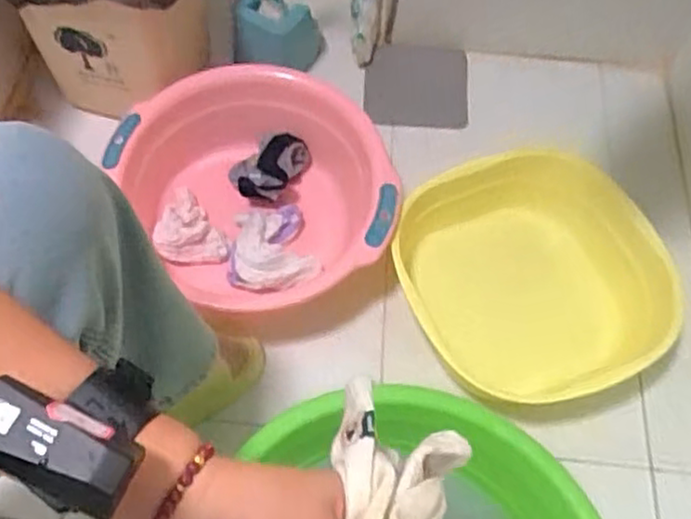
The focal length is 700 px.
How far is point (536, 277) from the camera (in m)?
0.770
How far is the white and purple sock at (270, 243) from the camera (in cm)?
88.1
